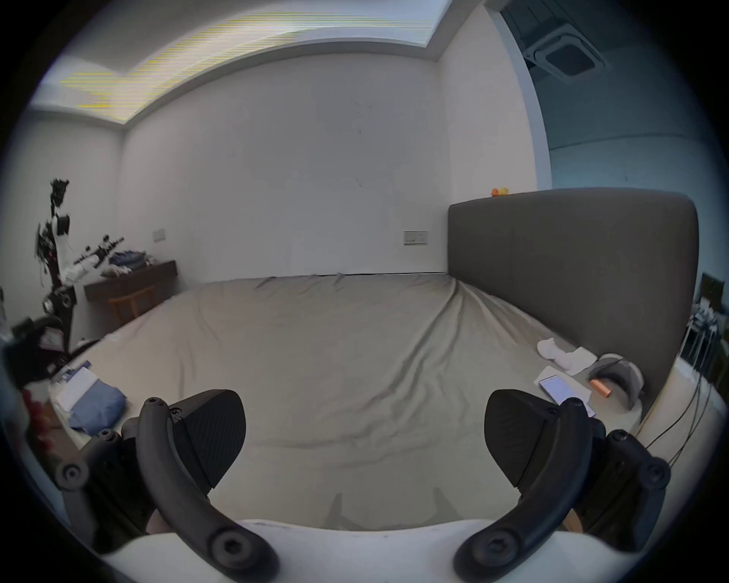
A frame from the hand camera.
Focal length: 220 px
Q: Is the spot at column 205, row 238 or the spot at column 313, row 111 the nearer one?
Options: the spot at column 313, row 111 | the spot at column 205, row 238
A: the spot at column 313, row 111
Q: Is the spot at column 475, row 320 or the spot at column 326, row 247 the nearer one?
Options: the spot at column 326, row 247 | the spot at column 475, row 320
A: the spot at column 475, row 320
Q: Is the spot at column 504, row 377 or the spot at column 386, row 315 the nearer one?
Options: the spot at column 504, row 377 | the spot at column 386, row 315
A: the spot at column 504, row 377
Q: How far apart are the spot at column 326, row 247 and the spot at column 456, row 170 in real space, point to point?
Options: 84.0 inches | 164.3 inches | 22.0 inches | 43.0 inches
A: 43.0 inches
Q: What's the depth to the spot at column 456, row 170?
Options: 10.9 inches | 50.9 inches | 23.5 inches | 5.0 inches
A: 50.9 inches
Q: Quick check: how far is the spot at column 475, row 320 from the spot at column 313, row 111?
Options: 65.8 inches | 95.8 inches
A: 65.8 inches
